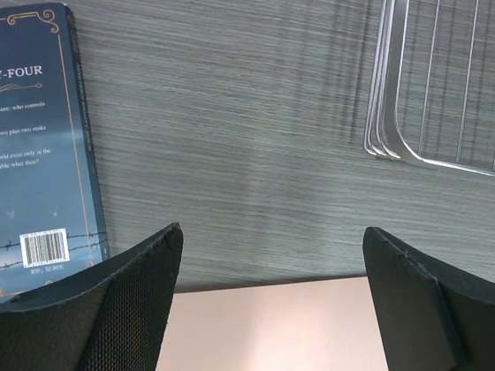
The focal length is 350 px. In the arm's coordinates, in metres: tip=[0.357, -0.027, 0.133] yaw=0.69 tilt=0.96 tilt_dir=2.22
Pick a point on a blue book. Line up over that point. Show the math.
Blue book: at (51, 216)
Spot straight below the gripper: (267, 227)
Gap right in the picture: about -0.151 m
Gap up in the picture: about 0.008 m
Picture right, in the arm's axes = (cos(yaw), sin(yaw)) = (cos(0.69), sin(0.69)) = (0.771, 0.637)
Picture up, in the arm's axes = (-sin(yaw), cos(yaw)) = (-0.637, 0.771)
Move = gap right * picture right + gap up * picture up = -0.151 * (0.771, 0.637) + 0.008 * (-0.637, 0.771) = (-0.122, -0.090) m
Goal = tip + move = (0.357, -0.027) + (-0.122, -0.090) = (0.235, -0.117) m
Distance to move = sqrt((-0.122)^2 + (-0.090)^2) = 0.152 m
Lined up to begin with (within 0.02 m)? 0.152 >= 0.02, so no
